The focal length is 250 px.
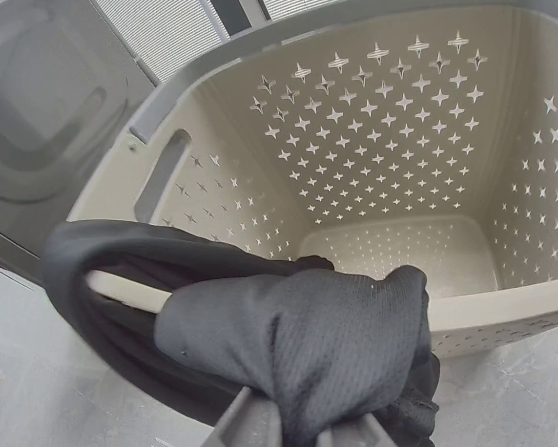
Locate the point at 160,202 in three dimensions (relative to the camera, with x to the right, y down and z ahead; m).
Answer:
(-0.106, -0.019, 0.215)

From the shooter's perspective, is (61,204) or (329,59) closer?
(329,59)

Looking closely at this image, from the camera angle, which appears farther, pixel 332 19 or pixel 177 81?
pixel 177 81

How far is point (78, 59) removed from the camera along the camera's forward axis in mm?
269

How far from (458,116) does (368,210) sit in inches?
8.46

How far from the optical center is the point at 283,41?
21.3 cm

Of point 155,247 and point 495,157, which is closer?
point 155,247

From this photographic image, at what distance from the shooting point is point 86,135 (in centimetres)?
29.6

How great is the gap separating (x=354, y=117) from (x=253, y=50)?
0.438ft

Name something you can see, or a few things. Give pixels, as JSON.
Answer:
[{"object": "black cloth", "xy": [301, 335]}]

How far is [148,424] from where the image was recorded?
0.39 meters

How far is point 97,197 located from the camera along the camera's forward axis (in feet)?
0.53

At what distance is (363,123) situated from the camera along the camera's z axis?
0.908 feet

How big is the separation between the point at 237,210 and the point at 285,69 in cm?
17.5

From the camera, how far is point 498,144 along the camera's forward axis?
229mm

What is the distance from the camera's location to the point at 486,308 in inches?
2.61

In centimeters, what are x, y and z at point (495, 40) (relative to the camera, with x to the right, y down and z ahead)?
(20.0, -17.0, 15.2)

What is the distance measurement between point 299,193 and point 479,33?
0.31m
